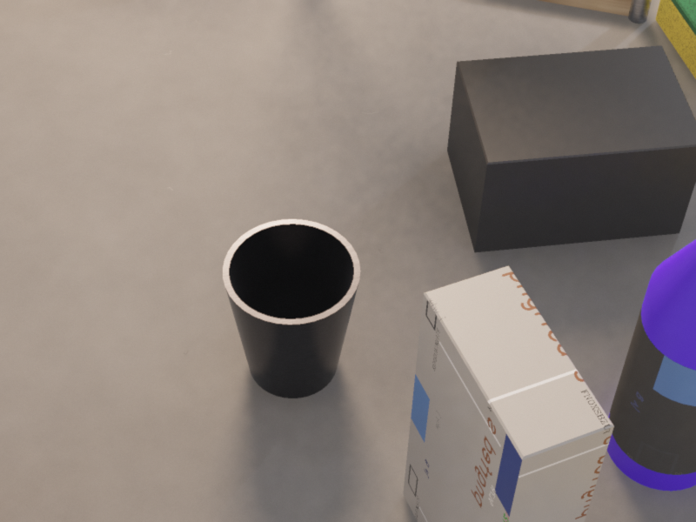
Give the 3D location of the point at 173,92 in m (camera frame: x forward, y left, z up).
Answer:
(0.831, 0.110, 0.107)

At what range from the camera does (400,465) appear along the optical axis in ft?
2.150

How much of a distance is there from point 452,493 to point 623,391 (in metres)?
0.112

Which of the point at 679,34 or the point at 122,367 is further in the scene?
the point at 679,34

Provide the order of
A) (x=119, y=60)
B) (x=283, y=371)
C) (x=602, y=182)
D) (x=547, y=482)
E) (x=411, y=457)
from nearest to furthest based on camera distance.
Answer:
(x=547, y=482), (x=411, y=457), (x=283, y=371), (x=602, y=182), (x=119, y=60)

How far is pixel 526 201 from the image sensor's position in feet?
2.364

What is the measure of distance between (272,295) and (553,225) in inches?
6.61

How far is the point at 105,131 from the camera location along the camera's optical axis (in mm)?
807

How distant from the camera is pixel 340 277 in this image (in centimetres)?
66.3

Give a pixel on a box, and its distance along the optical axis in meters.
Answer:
[571, 148], 0.702 meters

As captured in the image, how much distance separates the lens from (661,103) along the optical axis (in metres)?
0.726

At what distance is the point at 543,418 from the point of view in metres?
0.487

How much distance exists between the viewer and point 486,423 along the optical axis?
500 millimetres

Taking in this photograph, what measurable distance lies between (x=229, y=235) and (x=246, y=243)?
102mm

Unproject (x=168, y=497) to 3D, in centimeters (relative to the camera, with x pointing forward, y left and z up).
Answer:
(64.1, 8.8, -11.5)

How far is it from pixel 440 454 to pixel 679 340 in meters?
0.114

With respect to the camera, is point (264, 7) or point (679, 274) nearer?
point (679, 274)

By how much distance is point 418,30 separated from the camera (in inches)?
34.50
